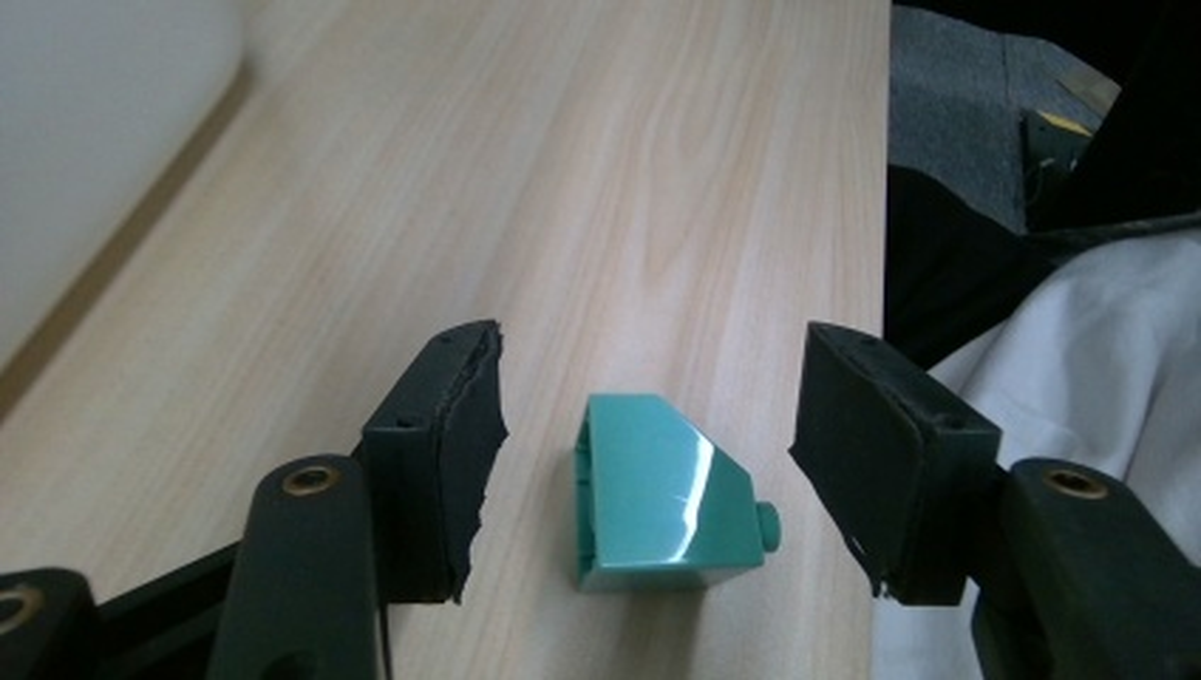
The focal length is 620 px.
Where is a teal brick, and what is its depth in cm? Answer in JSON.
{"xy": [667, 497], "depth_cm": 10.8}
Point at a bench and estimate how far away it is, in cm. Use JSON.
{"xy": [596, 199], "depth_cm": 17.9}
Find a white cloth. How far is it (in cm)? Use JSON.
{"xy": [1089, 327], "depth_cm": 20.8}
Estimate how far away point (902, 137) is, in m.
1.172
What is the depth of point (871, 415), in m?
0.081
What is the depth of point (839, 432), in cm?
8.9
